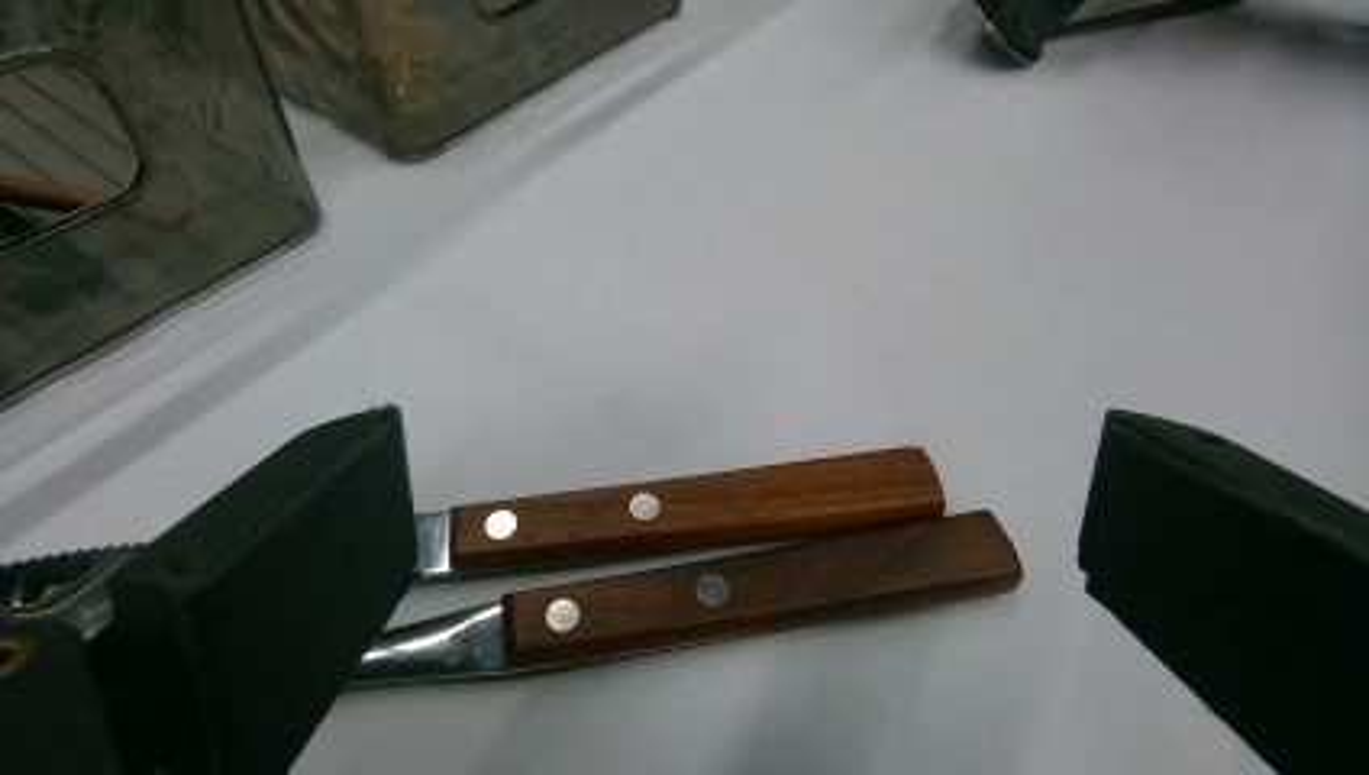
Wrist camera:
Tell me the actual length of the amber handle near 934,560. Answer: Approx. 9.6 centimetres
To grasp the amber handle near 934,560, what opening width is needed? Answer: Approx. 1.4 centimetres
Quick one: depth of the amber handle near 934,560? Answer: Approx. 13.3 centimetres
